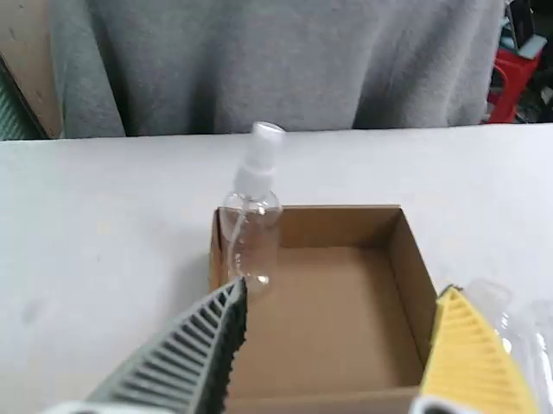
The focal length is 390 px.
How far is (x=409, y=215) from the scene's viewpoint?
14.81 inches

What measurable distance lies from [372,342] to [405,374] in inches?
1.16

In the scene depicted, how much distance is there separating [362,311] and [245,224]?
0.115m

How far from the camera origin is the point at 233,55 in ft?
1.381

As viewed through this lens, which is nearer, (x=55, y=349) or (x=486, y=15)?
(x=55, y=349)

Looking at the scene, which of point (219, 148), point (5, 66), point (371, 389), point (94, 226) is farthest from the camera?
point (5, 66)

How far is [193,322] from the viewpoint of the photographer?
0.098 meters

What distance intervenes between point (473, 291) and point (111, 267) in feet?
0.976

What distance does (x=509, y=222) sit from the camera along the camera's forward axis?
0.377 m

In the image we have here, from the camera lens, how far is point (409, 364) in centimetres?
27.8

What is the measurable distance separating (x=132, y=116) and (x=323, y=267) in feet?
1.042

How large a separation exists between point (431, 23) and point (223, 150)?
0.272m

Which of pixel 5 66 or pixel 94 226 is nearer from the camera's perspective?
pixel 94 226

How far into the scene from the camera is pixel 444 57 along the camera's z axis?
1.491 ft

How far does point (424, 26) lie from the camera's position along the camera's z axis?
441 millimetres

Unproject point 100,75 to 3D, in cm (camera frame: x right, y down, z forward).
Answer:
(-19.7, -14.7, 43.6)

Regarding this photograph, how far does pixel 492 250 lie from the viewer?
13.92 inches

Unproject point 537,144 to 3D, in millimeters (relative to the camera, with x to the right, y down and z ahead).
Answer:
(305, -74, 461)

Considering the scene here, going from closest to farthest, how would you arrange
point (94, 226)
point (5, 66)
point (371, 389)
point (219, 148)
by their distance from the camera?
point (371, 389) < point (94, 226) < point (219, 148) < point (5, 66)

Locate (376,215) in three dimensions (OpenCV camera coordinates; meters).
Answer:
(0.082, 0.006, 0.324)

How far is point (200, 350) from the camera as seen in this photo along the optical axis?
0.091 meters

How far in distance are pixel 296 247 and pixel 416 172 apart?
16.8cm

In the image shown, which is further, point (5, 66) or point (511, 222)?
point (5, 66)
